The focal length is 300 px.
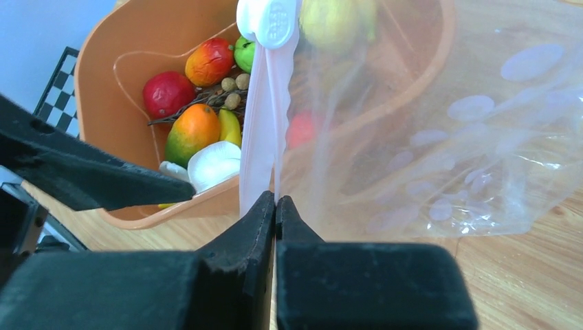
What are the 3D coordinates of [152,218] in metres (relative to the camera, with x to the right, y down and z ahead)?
(-0.126, 0.051, 0.272)

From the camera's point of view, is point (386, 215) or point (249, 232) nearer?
point (249, 232)

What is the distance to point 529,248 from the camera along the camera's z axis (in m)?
0.304

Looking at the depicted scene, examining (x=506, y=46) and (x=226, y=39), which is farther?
(x=226, y=39)

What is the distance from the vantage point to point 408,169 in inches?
13.72

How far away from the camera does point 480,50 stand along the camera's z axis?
0.359 meters

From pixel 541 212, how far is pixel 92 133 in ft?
1.662

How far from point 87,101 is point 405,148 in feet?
1.268

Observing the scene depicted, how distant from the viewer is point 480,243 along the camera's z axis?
0.320 metres

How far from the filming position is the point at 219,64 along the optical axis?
1.294ft

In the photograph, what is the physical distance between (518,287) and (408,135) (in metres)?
0.194

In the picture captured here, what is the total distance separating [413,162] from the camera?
348 mm

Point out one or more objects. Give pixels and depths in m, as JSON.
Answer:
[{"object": "basket", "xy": [97, 76], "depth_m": 0.373}, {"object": "zip-top bag", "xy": [412, 138], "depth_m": 0.349}]

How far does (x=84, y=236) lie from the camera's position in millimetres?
530

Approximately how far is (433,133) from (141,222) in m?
0.333

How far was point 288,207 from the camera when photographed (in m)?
0.121

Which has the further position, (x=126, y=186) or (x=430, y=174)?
(x=430, y=174)

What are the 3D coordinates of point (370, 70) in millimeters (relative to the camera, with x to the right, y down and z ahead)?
(106, -119, 377)
